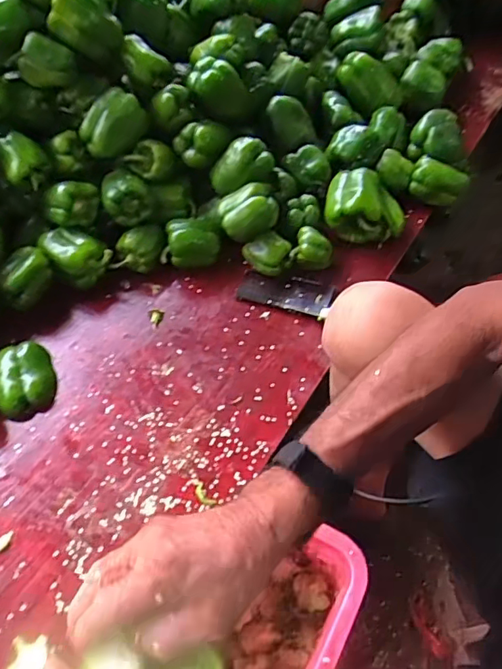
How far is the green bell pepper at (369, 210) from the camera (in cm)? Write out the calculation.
Opposite edges: (323, 218), (406, 218)
True size ≈ 12.9 cm
Size in the image = 406 - 323 = 83 px
Focal length ≈ 520 px
Depth = focal length · true size / size in the image = 520 · 12.9 / 83 = 80.8 cm
